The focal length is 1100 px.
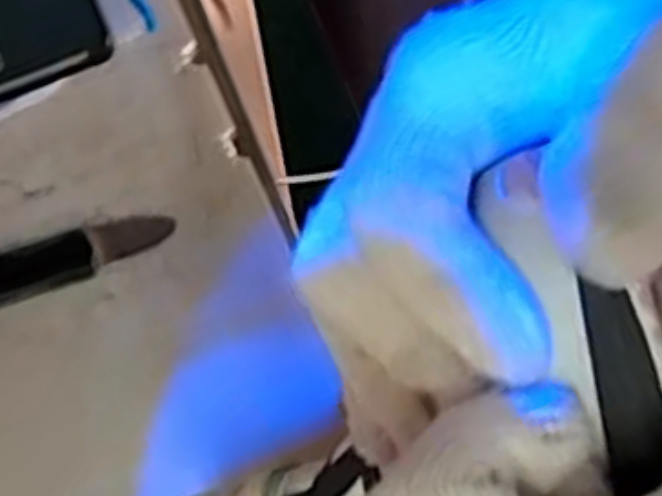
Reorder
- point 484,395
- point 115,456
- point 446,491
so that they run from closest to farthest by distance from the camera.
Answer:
point 446,491, point 484,395, point 115,456

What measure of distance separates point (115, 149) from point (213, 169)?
1.99 inches

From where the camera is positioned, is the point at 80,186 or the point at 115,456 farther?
the point at 80,186

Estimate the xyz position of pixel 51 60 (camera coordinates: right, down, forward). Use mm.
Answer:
(-135, -91, 532)

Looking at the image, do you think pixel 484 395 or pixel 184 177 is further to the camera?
pixel 184 177

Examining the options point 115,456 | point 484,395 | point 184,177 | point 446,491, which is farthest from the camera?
point 184,177

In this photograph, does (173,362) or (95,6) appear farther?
(95,6)

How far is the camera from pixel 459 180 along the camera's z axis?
257 mm

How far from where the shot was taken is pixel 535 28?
0.270 metres

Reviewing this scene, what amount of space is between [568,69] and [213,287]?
26.2 centimetres

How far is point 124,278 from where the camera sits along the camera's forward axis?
1.630 ft

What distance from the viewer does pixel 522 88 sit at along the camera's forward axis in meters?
0.265

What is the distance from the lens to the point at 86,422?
47.8 centimetres

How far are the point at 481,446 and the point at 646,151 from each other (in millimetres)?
70

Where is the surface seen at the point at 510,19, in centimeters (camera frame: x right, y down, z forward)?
(4.4, -5.7, 27.5)

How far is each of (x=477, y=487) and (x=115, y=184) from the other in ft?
1.098

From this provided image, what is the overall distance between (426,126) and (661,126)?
5.2cm

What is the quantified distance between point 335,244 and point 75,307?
25.5cm

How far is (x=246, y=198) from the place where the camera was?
50.9cm

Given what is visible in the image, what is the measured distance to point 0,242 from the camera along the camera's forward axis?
20.05 inches

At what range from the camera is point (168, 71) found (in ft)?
1.797

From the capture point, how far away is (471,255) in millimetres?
245

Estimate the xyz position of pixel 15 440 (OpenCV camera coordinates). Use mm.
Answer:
(-136, 83, 473)
